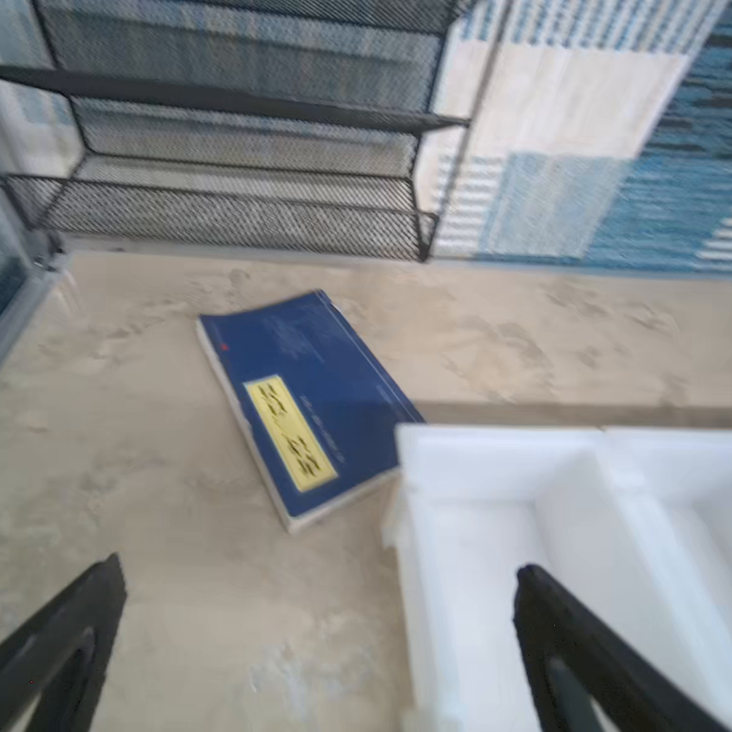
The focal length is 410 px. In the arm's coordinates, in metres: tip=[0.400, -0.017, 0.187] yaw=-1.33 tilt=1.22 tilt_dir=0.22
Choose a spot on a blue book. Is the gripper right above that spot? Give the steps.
Blue book: pixel (312, 392)
Where the gripper would land: (302, 692)
Gap right in the picture ≈ 0.003 m
Gap up in the picture ≈ 0.170 m
Picture right, in the arm's axes = (cos(yaw), sin(yaw)) = (cos(-1.33), sin(-1.33)) = (0.238, -0.971)
Picture up, in the arm's axes = (-sin(yaw), cos(yaw)) = (0.971, 0.238)
Move = gap right × picture right + gap up × picture up = 0.003 × (0.238, -0.971) + 0.170 × (0.971, 0.238) = (0.166, 0.038) m
Goal = tip + move = (0.400, -0.017) + (0.166, 0.038) = (0.566, 0.021) m
Distance to move = √(0.166² + 0.038²) = 0.170 m
Lined up (within 0.02 m)? 0.170 ≥ 0.02, so no
